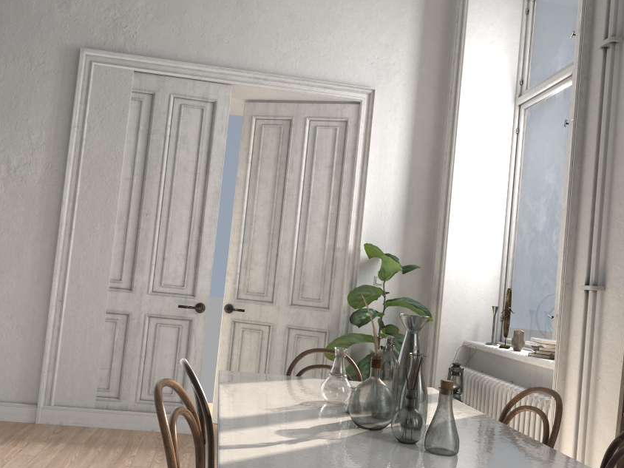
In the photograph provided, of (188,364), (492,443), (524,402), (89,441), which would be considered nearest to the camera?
(492,443)

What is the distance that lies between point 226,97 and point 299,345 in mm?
2130

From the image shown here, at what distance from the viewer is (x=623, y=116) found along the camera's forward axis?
2995 mm

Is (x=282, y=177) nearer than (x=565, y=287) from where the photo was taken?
No

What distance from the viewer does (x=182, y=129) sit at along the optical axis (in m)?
5.32

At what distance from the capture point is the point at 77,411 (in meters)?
4.99

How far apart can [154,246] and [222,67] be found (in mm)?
1537

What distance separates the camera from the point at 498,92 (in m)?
5.29

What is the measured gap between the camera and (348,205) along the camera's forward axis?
214 inches

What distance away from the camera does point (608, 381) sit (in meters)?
2.86

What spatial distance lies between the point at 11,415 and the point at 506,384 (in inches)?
143

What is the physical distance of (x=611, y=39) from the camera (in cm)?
308

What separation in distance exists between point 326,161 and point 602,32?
267 centimetres

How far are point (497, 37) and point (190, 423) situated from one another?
4372mm

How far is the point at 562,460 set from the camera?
1.99 meters

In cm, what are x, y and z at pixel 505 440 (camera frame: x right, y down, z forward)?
(65, 70, 221)

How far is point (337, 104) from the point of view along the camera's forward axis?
5.57 m

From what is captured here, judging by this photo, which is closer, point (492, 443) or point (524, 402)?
point (492, 443)

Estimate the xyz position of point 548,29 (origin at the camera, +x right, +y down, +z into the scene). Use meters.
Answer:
(1.77, -1.53, 4.97)

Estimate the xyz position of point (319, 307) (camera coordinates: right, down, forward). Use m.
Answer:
(0.06, 0.61, 5.43)

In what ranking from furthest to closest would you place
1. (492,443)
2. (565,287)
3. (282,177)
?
(282,177) > (565,287) > (492,443)

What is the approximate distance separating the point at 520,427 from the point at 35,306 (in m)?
3.61

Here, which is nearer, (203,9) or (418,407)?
(418,407)
